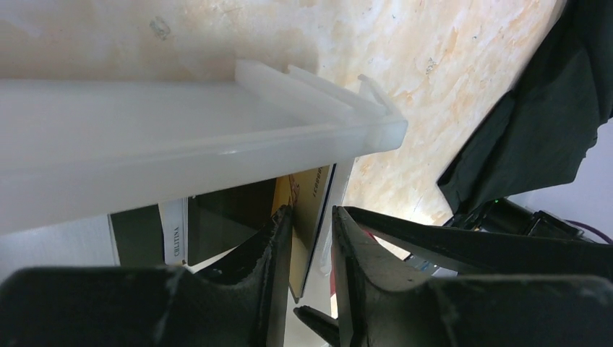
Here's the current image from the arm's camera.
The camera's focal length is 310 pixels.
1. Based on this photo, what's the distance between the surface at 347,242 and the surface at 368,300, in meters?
Somewhere around 0.037 m.
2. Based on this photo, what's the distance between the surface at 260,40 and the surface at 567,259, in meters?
Somewhere around 0.146 m.
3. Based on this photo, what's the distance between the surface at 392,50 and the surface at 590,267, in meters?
Somewhere around 0.150 m.
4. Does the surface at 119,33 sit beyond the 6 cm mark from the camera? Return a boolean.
True
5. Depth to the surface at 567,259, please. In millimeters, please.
Approximately 108 mm.
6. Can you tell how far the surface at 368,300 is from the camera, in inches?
About 2.7 in.
